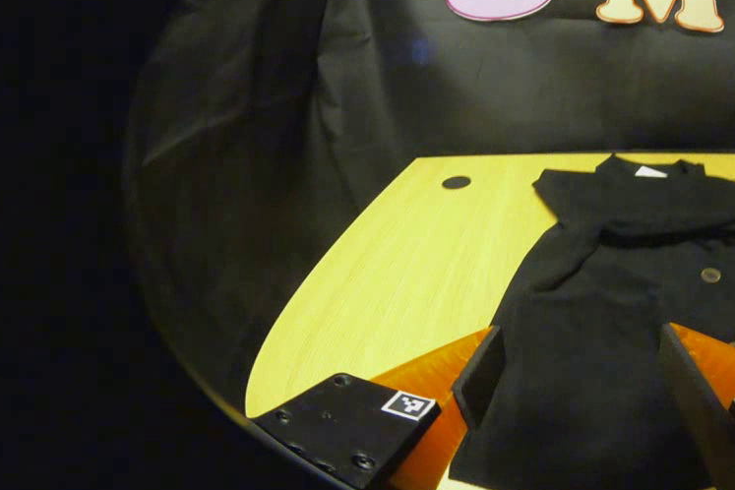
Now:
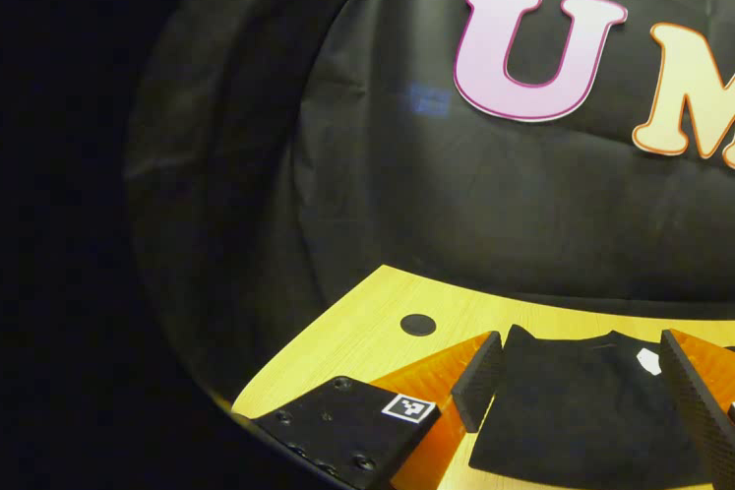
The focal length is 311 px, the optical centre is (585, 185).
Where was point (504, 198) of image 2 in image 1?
[508, 79]
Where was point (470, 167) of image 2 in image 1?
[476, 62]
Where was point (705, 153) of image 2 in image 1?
[660, 18]
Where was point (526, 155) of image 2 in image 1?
[518, 43]
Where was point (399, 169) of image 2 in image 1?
[418, 81]
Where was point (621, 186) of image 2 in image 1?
[597, 53]
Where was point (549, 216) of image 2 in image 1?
[547, 86]
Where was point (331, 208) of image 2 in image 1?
[363, 133]
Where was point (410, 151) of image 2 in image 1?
[424, 63]
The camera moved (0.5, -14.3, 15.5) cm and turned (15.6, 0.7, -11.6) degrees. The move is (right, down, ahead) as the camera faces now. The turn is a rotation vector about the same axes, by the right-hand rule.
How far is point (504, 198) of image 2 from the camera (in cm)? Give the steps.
In image 1: (508, 79)
Lens distortion: too large to triangulate
Depth by eye: about 53.9 cm
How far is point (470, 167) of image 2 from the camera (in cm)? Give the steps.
In image 1: (476, 62)
Lens distortion: too large to triangulate
Depth by eye: about 52.9 cm
